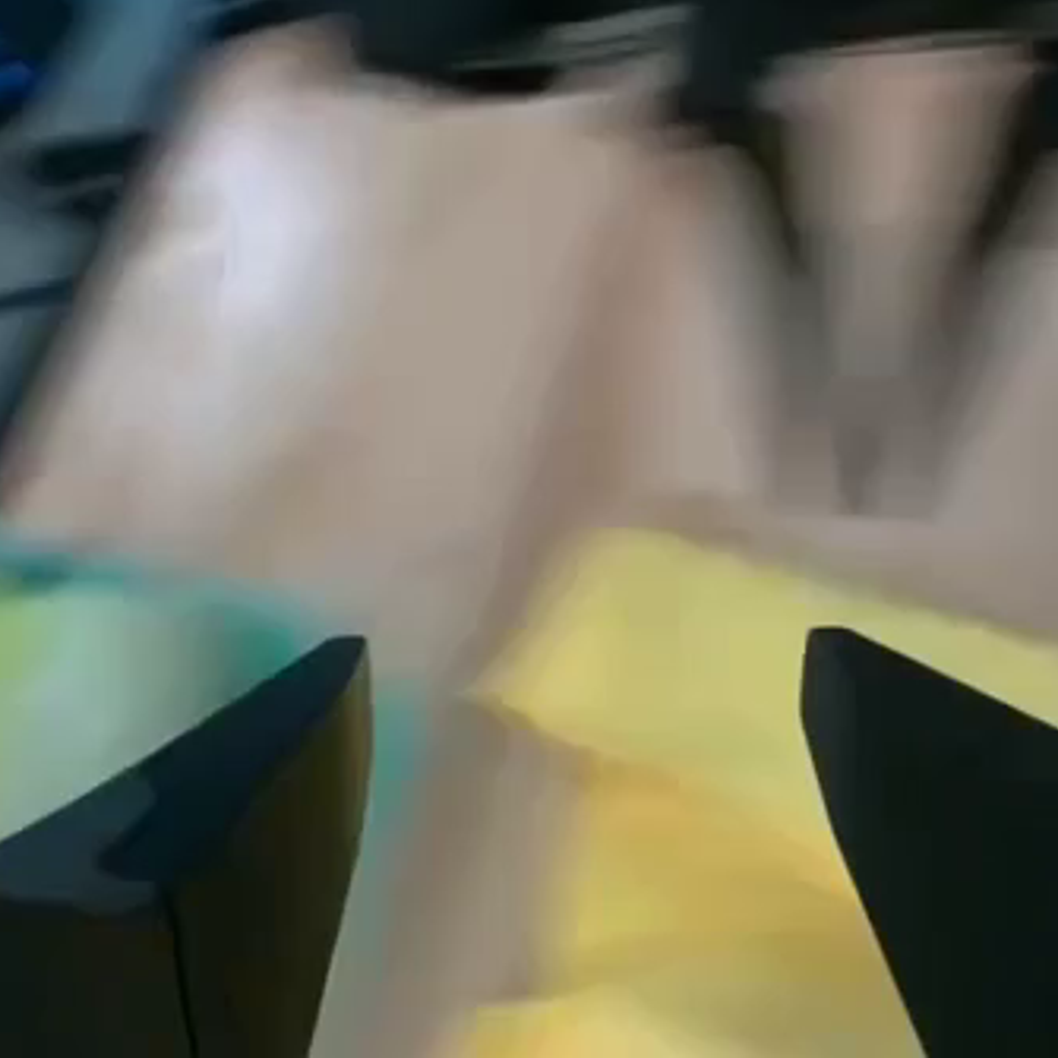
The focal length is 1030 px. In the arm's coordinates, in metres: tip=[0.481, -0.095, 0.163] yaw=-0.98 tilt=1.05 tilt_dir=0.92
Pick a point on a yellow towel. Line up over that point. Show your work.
Yellow towel: at (705, 945)
Where the gripper would land: (901, 959)
Offset right in the picture: about -0.045 m
Offset up in the picture: about 0.008 m
Picture right, in the arm's axes = (cos(yaw), sin(yaw)) = (cos(-0.98), sin(-0.98)) = (0.557, -0.830)
Picture up, in the arm's axes = (-sin(yaw), cos(yaw)) = (0.830, 0.557)
Move = offset right * picture right + offset up * picture up = -0.045 * (0.557, -0.830) + 0.008 * (0.830, 0.557) = (-0.018, 0.042) m
Target = tip + move = (0.481, -0.095) + (-0.018, 0.042) = (0.463, -0.053) m
Distance to move = sqrt((-0.018)^2 + 0.042^2) = 0.046 m
Lined up to begin with (within 0.02 m)? 0.046 >= 0.02, so no
